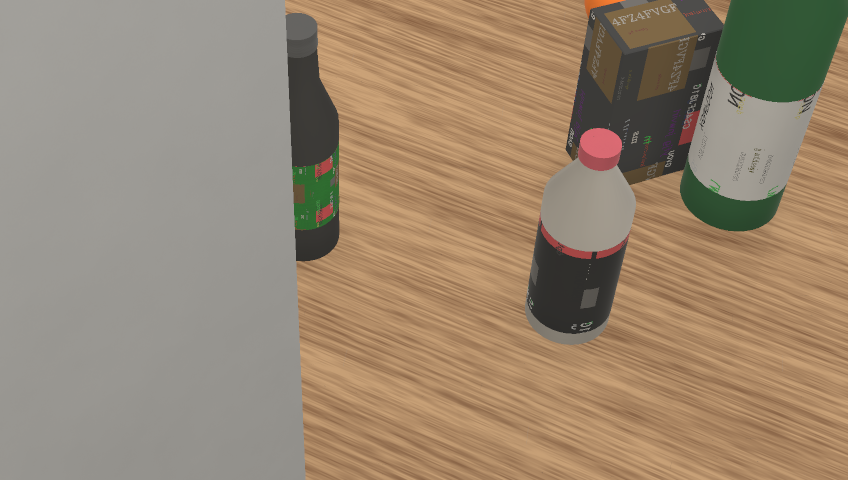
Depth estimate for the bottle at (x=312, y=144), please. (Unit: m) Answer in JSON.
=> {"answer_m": 1.034}
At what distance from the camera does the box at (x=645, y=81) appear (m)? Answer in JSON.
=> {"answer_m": 1.109}
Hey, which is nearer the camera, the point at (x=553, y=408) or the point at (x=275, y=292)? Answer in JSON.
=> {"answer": "point at (x=275, y=292)"}
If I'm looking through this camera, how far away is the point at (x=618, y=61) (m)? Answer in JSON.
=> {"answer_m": 1.087}
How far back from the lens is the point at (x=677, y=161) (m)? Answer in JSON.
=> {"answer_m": 1.212}
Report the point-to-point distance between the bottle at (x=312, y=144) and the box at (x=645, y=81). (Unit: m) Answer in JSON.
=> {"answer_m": 0.282}
